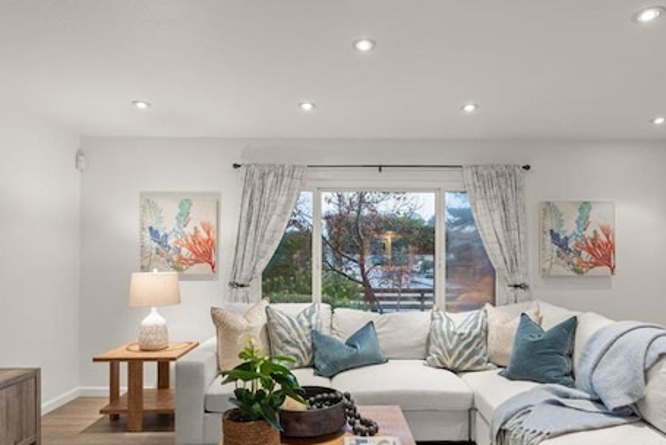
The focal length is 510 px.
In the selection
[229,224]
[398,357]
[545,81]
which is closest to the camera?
[545,81]

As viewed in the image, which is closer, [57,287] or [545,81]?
[545,81]

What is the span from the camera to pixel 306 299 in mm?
4700

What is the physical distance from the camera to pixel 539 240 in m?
4.64

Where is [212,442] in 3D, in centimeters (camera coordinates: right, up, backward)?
(-79, -145, -327)

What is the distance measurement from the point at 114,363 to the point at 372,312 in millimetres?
2093

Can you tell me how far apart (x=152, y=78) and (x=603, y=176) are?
394 centimetres

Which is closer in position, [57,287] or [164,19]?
[164,19]

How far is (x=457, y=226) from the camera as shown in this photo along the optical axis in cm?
474

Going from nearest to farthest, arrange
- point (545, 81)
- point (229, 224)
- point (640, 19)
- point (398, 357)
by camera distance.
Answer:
1. point (640, 19)
2. point (545, 81)
3. point (398, 357)
4. point (229, 224)

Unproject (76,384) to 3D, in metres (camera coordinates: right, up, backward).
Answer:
(-2.31, -1.46, -4.53)

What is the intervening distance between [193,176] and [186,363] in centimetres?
198

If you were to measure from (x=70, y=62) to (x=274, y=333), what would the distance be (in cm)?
220

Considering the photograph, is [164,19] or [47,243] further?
[47,243]

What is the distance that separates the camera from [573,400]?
2.71 metres

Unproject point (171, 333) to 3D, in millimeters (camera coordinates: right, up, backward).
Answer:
(-1466, -1014, -4595)

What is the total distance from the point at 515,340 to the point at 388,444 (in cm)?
179

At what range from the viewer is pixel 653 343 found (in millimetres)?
2467

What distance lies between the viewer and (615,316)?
15.1 feet

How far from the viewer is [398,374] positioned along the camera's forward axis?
3488mm

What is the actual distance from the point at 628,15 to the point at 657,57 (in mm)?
650

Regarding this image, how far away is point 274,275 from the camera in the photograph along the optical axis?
4.71m

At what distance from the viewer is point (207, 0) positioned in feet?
7.57
